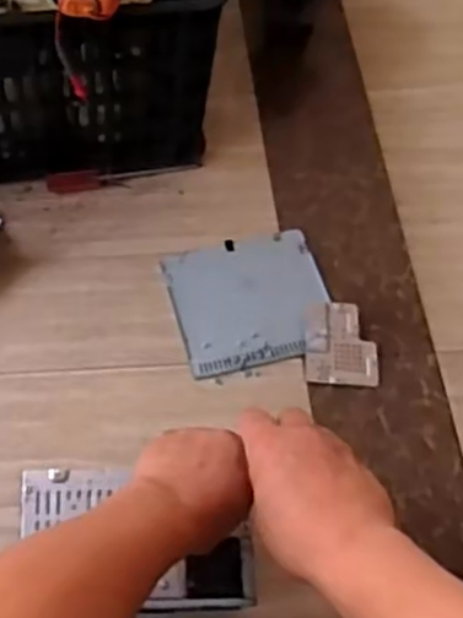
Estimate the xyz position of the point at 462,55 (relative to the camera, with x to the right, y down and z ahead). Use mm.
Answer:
(331, -368, 1182)

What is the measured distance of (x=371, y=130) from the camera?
1087 mm

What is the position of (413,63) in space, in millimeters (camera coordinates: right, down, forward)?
(258, -353, 1161)

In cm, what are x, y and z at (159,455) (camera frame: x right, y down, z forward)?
(-5.2, 10.2, 58.3)

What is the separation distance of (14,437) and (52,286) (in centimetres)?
18.5

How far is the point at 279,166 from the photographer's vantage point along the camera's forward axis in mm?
1048

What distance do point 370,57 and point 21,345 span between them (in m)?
0.642

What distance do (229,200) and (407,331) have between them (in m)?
0.262

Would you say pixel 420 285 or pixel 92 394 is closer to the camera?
pixel 92 394

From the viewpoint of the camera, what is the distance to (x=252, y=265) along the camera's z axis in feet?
3.204

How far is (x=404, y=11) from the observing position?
1.215 m

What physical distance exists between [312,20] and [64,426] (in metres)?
0.681

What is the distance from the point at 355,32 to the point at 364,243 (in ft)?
1.190

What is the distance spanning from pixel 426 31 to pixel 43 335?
73.0 cm

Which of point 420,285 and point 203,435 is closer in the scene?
point 203,435

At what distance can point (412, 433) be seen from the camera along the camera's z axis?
0.913m

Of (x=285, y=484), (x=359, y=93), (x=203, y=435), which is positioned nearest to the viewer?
(x=285, y=484)

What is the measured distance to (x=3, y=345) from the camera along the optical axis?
0.904 m

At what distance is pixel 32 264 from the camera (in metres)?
0.948

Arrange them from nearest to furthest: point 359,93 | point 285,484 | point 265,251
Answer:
point 285,484
point 265,251
point 359,93

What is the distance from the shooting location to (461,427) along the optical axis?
0.928 metres

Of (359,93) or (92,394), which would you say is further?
(359,93)

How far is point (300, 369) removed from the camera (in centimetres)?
92.6
